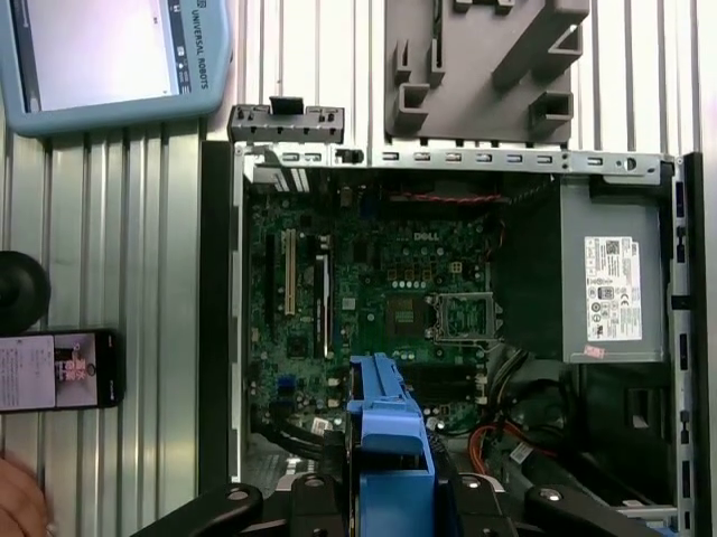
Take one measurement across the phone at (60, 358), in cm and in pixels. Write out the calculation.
Physical size ~ 7.6 cm
Edge pixels: (59, 332), (62, 408)
Apparent size = sqrt((62 - 59)**2 + (408 - 332)**2) = 76 px
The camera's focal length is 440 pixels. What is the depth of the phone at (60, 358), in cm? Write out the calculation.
Depth = focal length * physical size / apparent size = 440 * 7.6 / 76 = 44.0 cm
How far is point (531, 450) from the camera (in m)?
0.422
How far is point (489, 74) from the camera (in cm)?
48.4
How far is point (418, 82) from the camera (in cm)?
47.6
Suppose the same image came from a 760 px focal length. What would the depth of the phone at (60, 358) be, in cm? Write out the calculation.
Depth = focal length * physical size / apparent size = 760 * 7.6 / 76 = 76.0 cm
